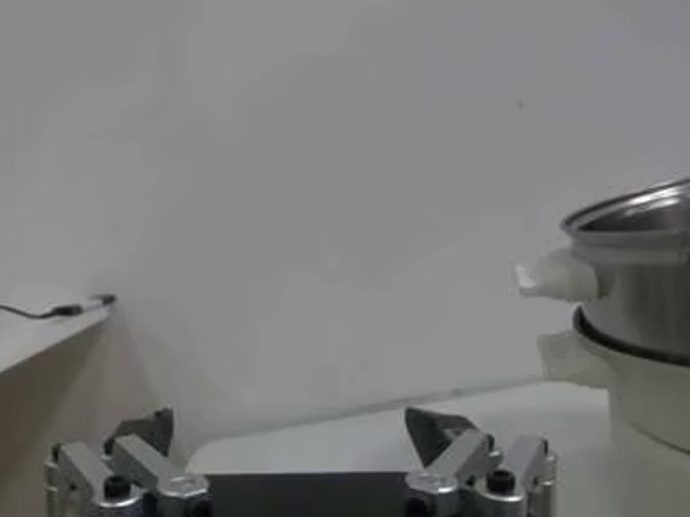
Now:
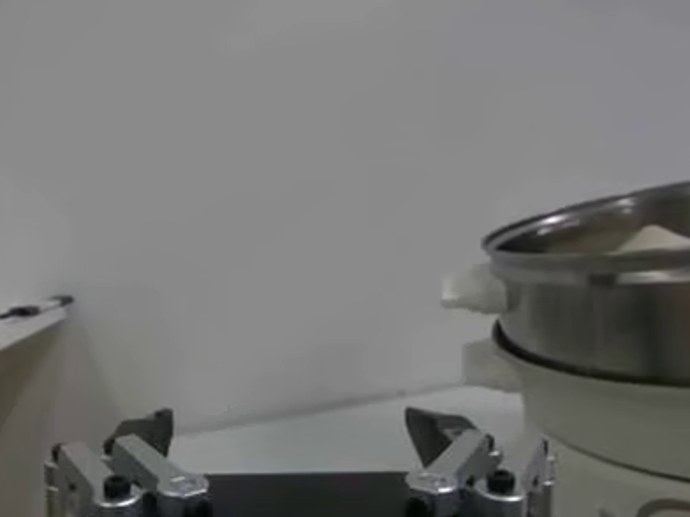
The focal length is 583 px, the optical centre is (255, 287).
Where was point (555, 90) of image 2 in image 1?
[623, 65]
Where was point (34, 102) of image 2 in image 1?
[74, 97]
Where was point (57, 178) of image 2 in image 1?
[97, 174]
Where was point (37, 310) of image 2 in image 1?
[80, 309]
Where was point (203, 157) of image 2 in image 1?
[246, 148]
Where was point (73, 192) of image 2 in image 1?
[114, 188]
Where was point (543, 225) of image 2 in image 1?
[629, 206]
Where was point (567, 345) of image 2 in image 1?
[674, 333]
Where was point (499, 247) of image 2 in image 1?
[582, 227]
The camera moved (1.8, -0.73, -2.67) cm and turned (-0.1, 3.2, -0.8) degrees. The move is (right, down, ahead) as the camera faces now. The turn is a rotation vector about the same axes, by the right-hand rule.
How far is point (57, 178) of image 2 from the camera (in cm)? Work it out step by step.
Same point in image 1: (97, 174)
Lens distortion: small
Without the rotation = (97, 174) rotated by (0.1, -3.2, 0.8) degrees = (63, 169)
Shift in y = 169 − 178 = -9 px, too small to triangulate
Depth by eye ≈ 77.5 cm
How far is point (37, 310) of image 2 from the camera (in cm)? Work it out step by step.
Same point in image 1: (80, 309)
Lens distortion: small
Without the rotation = (80, 309) rotated by (0.1, -3.2, 0.8) degrees = (44, 306)
Shift in x = 44 − 37 = 7 px, too small to triangulate
Depth by eye ≈ 73.9 cm
